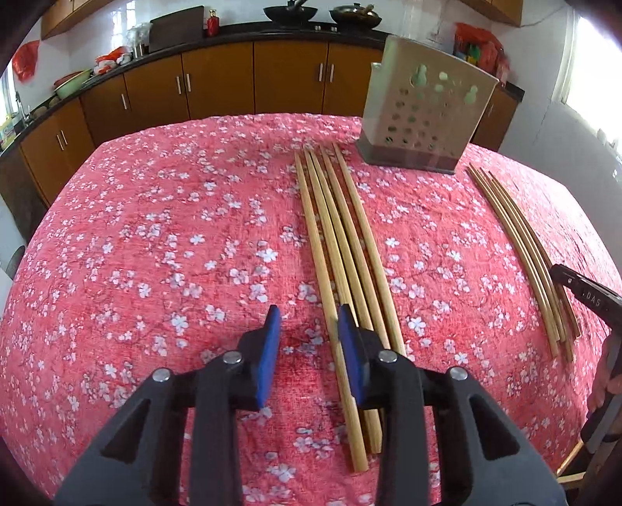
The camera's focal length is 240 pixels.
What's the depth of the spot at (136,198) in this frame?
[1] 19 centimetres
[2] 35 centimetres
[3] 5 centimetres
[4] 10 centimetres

1

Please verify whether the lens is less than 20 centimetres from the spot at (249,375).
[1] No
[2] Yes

2

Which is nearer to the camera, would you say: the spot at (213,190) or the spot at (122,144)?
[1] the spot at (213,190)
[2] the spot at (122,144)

1

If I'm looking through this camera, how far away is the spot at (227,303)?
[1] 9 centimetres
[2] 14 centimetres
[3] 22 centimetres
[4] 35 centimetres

2

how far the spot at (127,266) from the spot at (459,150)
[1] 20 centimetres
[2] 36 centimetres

2

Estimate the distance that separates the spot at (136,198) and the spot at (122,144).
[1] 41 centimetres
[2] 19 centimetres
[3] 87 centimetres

2

